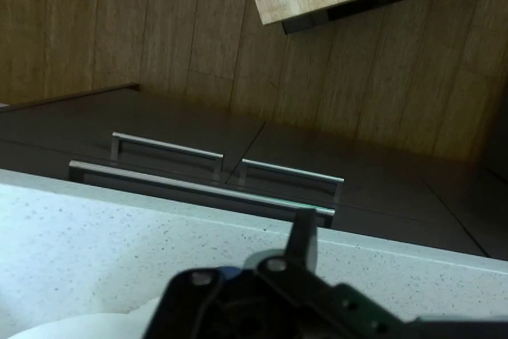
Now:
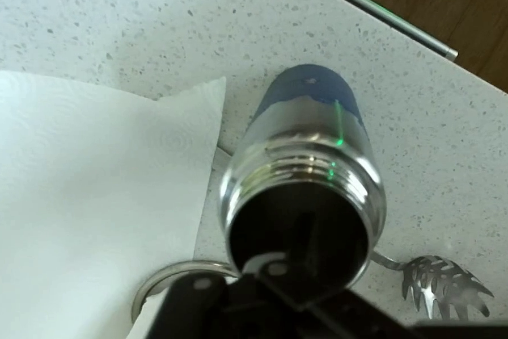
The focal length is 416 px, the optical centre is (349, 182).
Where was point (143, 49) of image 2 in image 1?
[113, 284]
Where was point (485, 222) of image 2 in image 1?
hidden
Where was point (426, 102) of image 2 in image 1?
hidden
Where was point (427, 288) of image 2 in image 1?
out of view
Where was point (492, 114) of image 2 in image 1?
[355, 262]
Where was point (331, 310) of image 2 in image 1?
on the gripper
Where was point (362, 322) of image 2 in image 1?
on the gripper
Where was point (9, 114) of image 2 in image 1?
out of view
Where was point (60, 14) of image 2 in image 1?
[60, 278]
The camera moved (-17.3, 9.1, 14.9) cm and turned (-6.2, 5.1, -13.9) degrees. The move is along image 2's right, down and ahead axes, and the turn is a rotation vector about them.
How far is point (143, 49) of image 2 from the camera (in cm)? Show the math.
Same point in image 1: (113, 284)
Lens distortion: small
Corrected for the turn = (113, 284) rotated by (6.2, -5.1, 13.9) degrees = (52, 176)
Parallax in y = 176 − 49 = 127 px
Pixels from centre = 176 − 182 = -6 px
Depth = (focal length × move down − pixels from centre × move ahead) ÷ parallax = (416 × 9.1 − (-6) × 14.9) ÷ 127 = (3785.6 − (-89.4)) ÷ 127 = 3875 ÷ 127 = 30.5 cm
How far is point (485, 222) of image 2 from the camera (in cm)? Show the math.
Same point in image 1: hidden, so can't triangulate
Depth ≈ 39.2 cm
